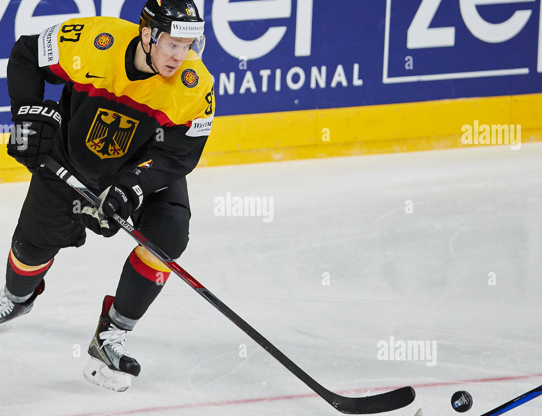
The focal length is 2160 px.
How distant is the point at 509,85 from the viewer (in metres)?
13.9

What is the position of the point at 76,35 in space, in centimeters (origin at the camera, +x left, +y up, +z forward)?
(63, 56, 698)

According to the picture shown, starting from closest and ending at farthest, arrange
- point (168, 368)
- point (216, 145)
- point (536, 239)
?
point (168, 368) < point (536, 239) < point (216, 145)

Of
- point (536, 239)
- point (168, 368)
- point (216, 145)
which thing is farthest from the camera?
point (216, 145)

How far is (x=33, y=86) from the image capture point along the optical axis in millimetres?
7023

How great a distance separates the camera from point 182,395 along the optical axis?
686 centimetres

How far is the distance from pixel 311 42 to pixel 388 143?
1.00 metres

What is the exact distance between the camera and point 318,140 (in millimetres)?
12979

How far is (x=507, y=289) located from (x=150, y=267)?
2.51 metres

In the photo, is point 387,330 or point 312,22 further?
point 312,22

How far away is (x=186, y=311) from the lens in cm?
834

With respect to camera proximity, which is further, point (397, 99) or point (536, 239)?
point (397, 99)

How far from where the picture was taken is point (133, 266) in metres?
6.99

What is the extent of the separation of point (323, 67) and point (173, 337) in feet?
17.0

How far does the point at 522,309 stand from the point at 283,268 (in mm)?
1247

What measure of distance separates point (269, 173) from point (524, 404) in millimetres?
5580

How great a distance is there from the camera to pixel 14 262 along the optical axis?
7.52 metres

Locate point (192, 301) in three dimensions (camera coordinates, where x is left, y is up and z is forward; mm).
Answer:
(311, -370, 8556)

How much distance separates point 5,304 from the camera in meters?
7.70

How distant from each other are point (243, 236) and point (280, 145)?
272cm

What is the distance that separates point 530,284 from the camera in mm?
9144

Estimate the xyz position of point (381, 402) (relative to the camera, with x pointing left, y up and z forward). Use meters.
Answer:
(-0.33, -0.58, 6.49)

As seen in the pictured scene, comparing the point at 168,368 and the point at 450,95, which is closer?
the point at 168,368
